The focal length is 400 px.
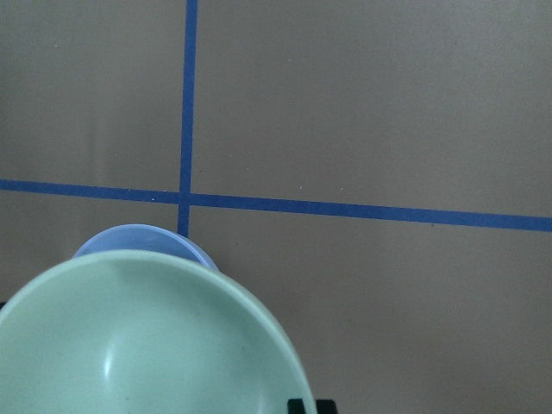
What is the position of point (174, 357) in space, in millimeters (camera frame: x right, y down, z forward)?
(-48, 72, 187)

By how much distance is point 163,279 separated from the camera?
0.18 metres

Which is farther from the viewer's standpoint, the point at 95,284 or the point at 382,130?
the point at 382,130

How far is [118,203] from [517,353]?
1.110 ft

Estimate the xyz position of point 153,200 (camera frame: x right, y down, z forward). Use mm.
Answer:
(-105, -4, 344)

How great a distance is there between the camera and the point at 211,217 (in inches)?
13.13

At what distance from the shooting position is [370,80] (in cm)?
30.6

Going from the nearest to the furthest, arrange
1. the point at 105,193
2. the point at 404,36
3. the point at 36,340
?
1. the point at 36,340
2. the point at 404,36
3. the point at 105,193

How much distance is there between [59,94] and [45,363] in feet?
0.88

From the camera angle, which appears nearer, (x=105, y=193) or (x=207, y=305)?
(x=207, y=305)

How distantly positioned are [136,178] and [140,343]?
0.624ft

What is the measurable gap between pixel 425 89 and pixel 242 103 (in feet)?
0.47

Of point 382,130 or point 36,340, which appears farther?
point 382,130

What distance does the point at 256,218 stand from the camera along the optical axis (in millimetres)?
326

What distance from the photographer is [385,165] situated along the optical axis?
1.000 feet

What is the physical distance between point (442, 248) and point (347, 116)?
124 mm

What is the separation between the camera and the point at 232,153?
329 millimetres

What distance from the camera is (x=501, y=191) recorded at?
0.29m

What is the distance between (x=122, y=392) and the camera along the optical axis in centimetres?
18.7

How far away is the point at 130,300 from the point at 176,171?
0.17 meters

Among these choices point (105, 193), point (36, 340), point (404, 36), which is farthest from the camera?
point (105, 193)

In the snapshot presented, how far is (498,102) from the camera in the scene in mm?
288

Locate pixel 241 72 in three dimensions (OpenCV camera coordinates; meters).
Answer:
(-0.028, -0.109, 0.326)
